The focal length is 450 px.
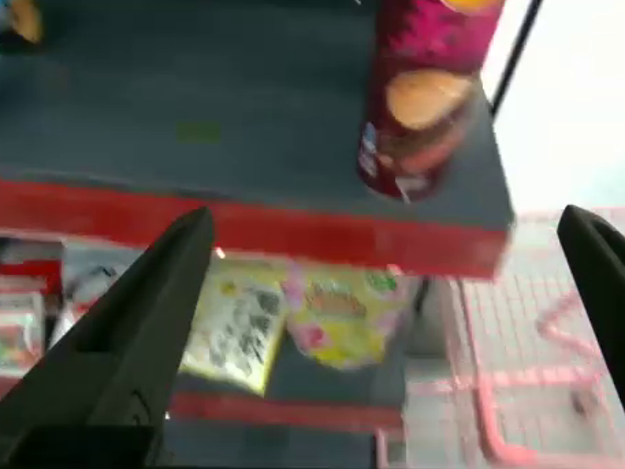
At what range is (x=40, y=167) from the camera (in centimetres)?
32.5

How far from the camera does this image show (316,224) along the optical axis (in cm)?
30.8

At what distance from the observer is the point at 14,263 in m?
0.718

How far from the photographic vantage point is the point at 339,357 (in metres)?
0.634

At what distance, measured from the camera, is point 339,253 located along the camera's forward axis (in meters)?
0.317

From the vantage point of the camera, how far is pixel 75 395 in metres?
0.072

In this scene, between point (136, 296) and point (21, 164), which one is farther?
point (21, 164)

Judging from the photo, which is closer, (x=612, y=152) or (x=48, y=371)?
(x=48, y=371)

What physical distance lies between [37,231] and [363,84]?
27.9 cm

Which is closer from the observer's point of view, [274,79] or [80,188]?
[80,188]

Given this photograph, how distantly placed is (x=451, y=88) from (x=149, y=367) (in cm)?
20.9

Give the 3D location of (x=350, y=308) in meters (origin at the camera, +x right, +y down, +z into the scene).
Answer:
(0.047, 0.094, 0.572)

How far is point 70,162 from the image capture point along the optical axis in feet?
1.083

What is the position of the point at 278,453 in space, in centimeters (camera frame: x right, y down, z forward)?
(-7.1, 45.4, 94.5)

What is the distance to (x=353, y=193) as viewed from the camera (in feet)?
1.025

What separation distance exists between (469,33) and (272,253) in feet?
0.613

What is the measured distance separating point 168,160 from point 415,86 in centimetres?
18.4

